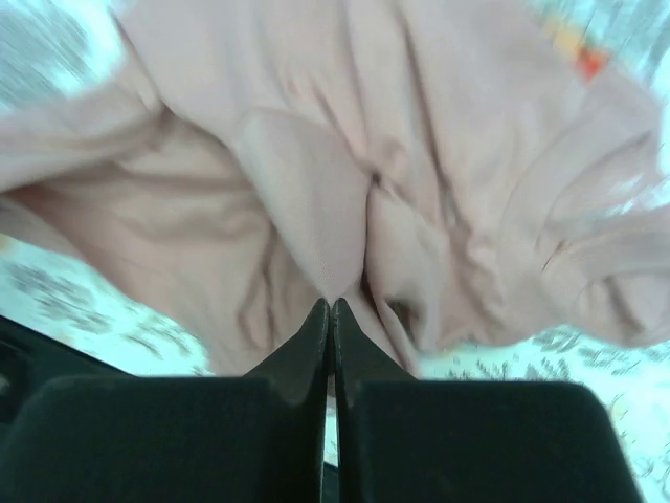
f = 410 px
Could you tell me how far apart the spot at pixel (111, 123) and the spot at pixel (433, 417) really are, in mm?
297mm.

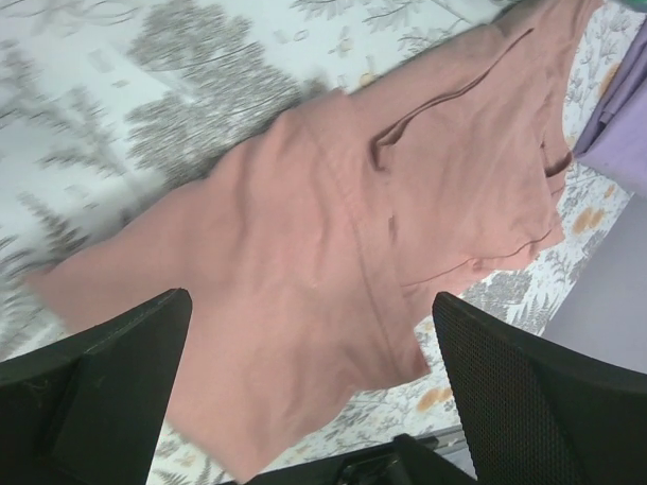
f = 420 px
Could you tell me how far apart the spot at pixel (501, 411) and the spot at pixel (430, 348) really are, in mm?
382mm.

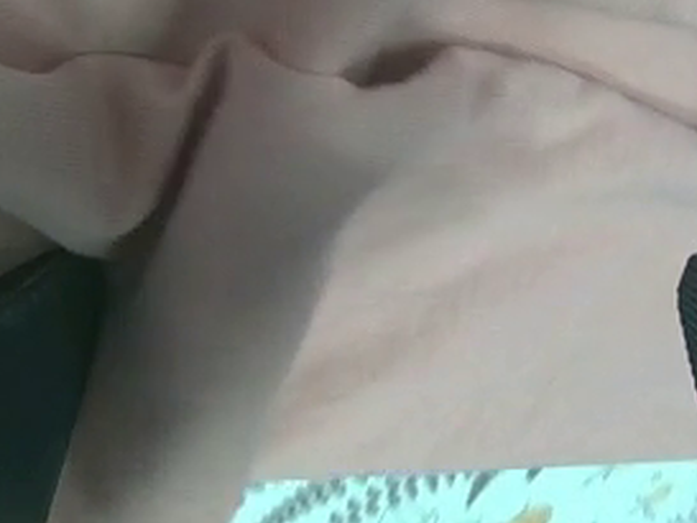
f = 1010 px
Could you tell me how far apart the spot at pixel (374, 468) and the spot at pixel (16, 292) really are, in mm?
117mm.

